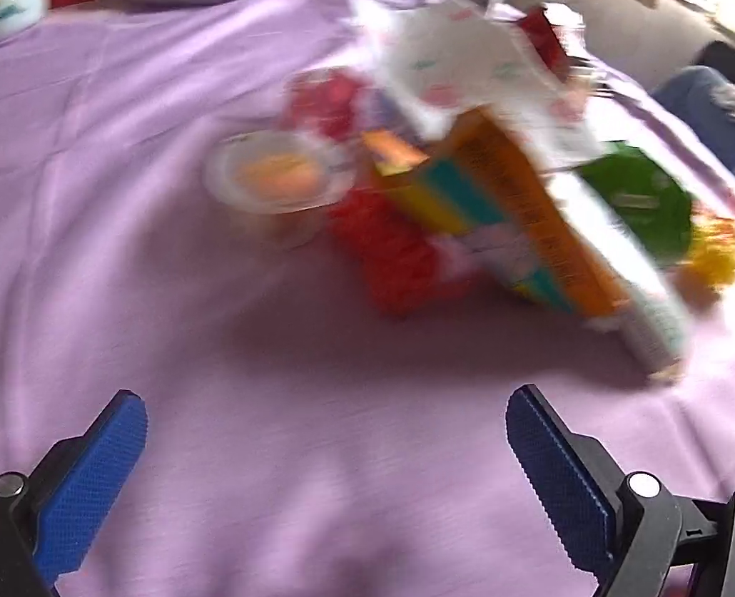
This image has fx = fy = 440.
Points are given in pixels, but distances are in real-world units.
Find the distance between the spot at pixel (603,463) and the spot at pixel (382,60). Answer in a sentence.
The spot at pixel (382,60) lies at a distance from the spot at pixel (603,463) of about 23.1 cm.
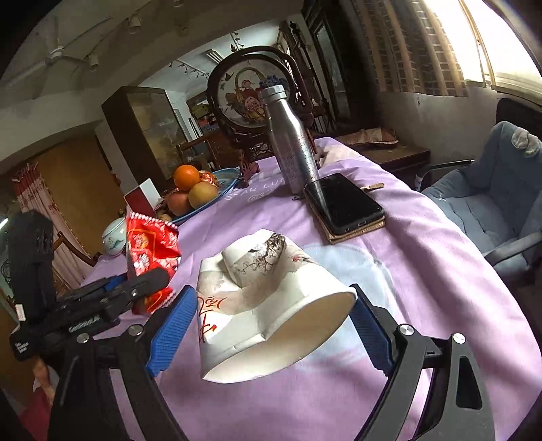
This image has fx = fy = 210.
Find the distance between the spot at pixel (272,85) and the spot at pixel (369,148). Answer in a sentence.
The spot at pixel (369,148) lies at a distance from the spot at pixel (272,85) of about 100.1 cm.
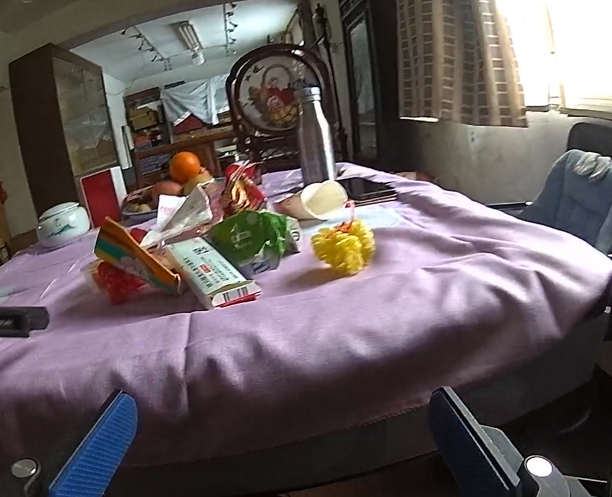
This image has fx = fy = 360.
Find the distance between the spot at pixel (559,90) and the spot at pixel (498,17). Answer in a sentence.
The spot at pixel (498,17) lies at a distance from the spot at pixel (559,90) of about 33.7 cm.
